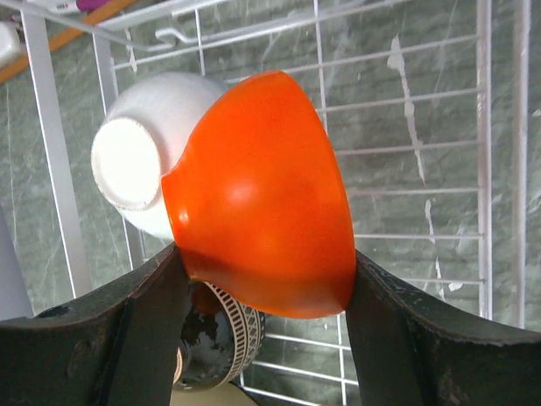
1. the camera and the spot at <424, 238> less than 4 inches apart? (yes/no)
No
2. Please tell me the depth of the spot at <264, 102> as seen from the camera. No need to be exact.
5 inches
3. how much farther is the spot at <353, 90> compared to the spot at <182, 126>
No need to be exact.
2 inches
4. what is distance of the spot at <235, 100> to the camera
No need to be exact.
5 inches
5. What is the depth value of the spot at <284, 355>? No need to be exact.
12 inches
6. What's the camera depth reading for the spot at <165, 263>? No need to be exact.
4 inches
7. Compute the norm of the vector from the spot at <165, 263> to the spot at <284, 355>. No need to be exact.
9 inches
